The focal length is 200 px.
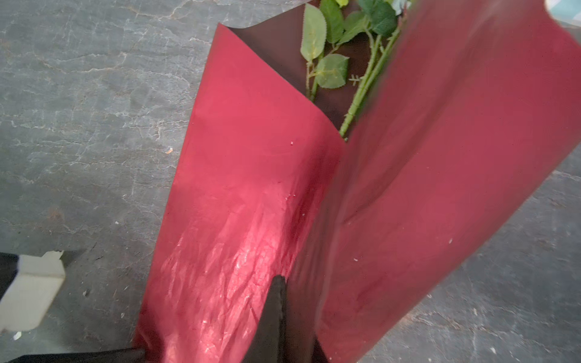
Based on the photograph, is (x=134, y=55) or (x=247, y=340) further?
(x=134, y=55)

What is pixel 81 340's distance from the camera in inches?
7.83

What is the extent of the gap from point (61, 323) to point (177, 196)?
6.54 inches

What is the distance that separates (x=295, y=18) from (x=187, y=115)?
0.596 ft

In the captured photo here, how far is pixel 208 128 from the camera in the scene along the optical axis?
21.0 centimetres

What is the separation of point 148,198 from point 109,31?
0.767ft

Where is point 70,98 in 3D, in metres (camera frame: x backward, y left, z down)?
(-0.259, 0.274, -0.090)

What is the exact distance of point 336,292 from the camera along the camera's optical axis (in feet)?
0.62

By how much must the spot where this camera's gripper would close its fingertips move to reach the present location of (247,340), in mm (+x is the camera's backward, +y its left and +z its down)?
(-89, 33, 90)

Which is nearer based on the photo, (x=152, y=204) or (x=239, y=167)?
(x=239, y=167)

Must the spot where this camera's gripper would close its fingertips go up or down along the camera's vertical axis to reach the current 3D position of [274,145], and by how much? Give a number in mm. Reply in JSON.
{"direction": "up", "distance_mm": 77}

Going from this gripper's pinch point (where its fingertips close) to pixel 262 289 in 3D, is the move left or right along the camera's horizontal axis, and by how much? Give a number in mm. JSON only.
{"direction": "left", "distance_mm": 20}

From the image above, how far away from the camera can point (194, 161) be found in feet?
0.68

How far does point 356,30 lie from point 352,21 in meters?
0.02

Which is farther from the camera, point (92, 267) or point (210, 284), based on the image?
point (92, 267)

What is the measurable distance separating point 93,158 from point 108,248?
10.2cm

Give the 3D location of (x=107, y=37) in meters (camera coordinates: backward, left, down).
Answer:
(-0.277, 0.243, -0.174)

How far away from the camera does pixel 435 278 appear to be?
0.19m

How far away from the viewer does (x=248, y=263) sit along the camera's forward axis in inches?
7.52

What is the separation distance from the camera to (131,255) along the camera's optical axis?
0.701ft

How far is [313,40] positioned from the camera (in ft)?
0.77

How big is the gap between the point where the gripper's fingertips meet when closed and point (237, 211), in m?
0.11

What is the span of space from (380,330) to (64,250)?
33.2 centimetres

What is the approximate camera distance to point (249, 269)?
0.19m

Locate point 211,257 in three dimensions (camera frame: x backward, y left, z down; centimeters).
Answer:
(-19.0, 6.9, 7.3)

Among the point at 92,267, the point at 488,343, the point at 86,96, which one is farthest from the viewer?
the point at 86,96

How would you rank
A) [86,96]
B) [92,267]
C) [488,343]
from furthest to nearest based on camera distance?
[86,96], [92,267], [488,343]
